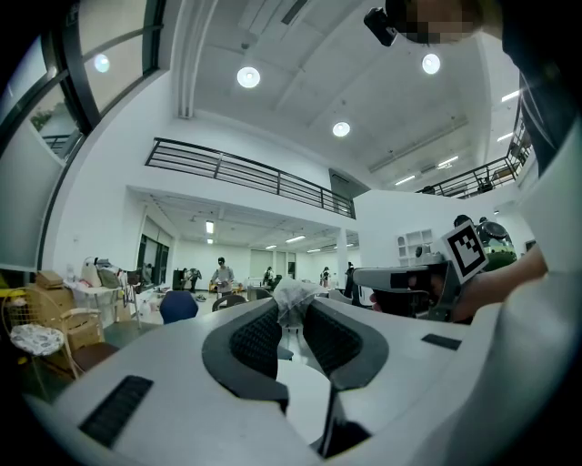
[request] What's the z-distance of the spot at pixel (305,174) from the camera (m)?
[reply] 5.45 m
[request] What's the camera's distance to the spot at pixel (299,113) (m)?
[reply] 5.03 m
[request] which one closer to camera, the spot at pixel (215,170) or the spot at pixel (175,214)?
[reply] the spot at pixel (215,170)
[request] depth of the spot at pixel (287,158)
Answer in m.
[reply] 5.13 m
